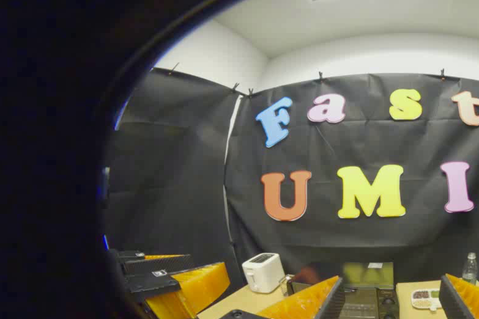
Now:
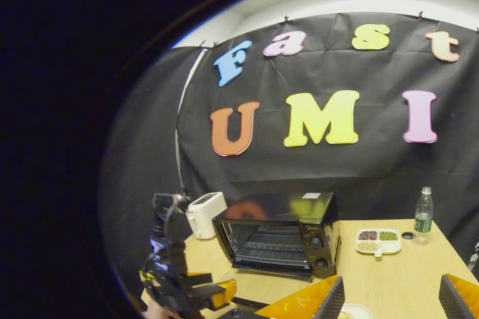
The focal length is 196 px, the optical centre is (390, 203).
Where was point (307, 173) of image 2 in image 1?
[360, 242]
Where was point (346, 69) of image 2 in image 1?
[388, 142]
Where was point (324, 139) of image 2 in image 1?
[375, 212]
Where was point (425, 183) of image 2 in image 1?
[467, 246]
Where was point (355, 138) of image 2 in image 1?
[402, 211]
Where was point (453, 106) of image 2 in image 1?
out of view
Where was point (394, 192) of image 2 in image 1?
[439, 256]
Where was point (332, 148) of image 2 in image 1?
[382, 220]
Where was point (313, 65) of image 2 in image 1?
[358, 136]
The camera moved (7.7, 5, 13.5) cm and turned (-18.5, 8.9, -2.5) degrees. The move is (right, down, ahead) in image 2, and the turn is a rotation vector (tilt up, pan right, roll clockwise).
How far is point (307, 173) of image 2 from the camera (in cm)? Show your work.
Match in image 1: (360, 242)
Lens distortion: too large to triangulate
Depth ≈ 85.7 cm
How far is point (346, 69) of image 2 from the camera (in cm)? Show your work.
Match in image 1: (388, 142)
Lens distortion: too large to triangulate
Depth ≈ 74.2 cm
